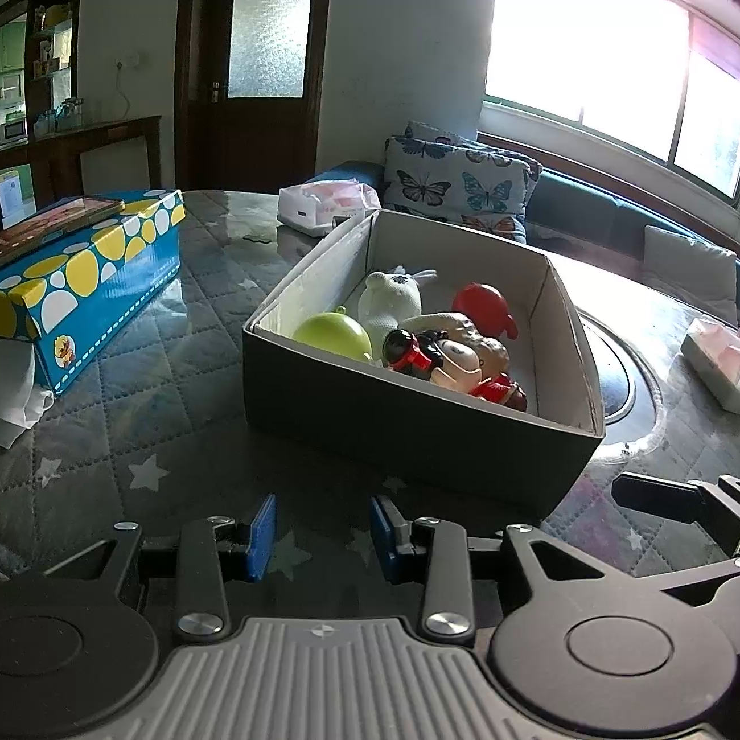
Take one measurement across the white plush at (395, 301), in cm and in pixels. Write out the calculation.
Actual span ~ 4.5 cm
Endpoints: (370, 274), (411, 318)
Apparent span = sqrt((411 - 370)**2 + (318 - 274)**2) = 60 px
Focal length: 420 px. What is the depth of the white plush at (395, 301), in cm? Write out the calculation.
Depth = focal length * actual span / apparent span = 420 * 4.5 / 60 = 31.5 cm
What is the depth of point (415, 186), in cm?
150.7
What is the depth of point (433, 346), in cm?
23.4
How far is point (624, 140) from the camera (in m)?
1.806
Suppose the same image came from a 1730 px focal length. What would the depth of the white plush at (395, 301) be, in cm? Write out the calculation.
Depth = focal length * actual span / apparent span = 1730 * 4.5 / 60 = 129.8 cm
